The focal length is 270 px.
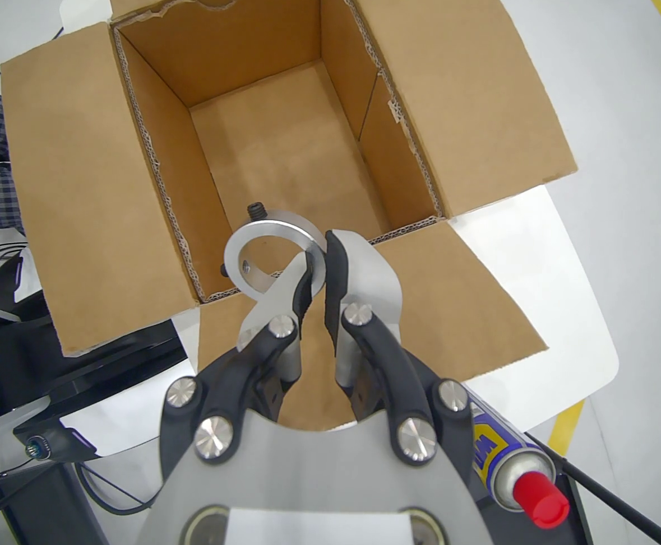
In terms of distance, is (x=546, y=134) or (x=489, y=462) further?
(x=489, y=462)

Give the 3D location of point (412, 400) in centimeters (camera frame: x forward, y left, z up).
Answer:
(6.7, -2.0, -3.2)

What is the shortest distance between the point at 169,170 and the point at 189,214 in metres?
0.047

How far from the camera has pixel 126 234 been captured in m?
0.225

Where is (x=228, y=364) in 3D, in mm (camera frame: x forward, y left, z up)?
(77, 30, -27)

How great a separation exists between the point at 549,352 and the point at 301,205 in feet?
1.434

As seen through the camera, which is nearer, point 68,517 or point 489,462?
point 489,462

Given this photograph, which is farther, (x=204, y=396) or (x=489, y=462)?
(x=489, y=462)

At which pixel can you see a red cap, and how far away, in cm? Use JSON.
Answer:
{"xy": [529, 487], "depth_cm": 22.4}

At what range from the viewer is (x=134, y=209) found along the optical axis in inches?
8.88

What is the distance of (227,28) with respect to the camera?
0.917 feet

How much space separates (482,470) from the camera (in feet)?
0.863

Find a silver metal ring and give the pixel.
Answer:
(268,248)

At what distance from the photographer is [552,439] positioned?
1.022 m

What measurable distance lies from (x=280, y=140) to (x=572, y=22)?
178.5 centimetres

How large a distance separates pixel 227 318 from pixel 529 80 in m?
0.335

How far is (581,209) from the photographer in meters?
1.078

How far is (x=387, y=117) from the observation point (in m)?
0.256

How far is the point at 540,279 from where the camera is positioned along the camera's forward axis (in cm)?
39.8
